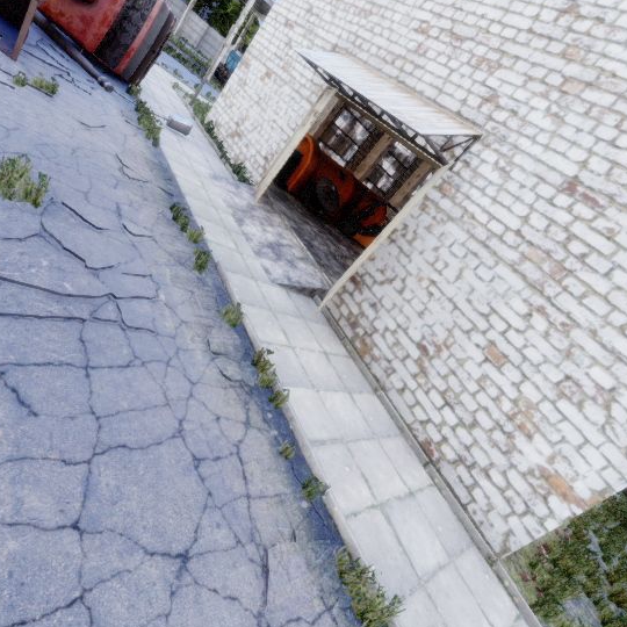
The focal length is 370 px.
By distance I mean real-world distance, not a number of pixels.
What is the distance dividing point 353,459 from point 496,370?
10.8ft

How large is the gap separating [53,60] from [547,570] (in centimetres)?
1635

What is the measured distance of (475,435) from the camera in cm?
713

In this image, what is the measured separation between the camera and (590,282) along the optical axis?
640 cm

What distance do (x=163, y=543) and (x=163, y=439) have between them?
99 cm

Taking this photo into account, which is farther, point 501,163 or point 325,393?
point 501,163

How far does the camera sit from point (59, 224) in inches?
202

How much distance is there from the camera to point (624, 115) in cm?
649

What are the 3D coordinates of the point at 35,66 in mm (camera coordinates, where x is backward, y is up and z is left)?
(-8710, 6044, 6814)

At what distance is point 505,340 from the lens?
708 centimetres

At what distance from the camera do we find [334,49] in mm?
11795

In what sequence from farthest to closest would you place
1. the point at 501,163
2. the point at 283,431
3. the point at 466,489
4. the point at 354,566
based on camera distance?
1. the point at 501,163
2. the point at 466,489
3. the point at 283,431
4. the point at 354,566

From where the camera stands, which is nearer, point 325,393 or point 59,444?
point 59,444

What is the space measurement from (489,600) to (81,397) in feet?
20.1

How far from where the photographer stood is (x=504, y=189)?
24.8ft

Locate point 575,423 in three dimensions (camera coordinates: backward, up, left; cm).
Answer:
(-621, -177, -425)

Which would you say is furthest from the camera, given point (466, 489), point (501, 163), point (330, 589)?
point (501, 163)

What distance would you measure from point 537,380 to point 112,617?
672cm

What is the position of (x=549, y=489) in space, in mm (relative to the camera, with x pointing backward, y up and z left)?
(-6277, -2862, -3850)

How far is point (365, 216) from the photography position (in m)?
17.0

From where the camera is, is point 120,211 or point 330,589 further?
point 120,211

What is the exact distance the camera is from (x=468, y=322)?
7.57 metres

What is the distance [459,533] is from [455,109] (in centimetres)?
875
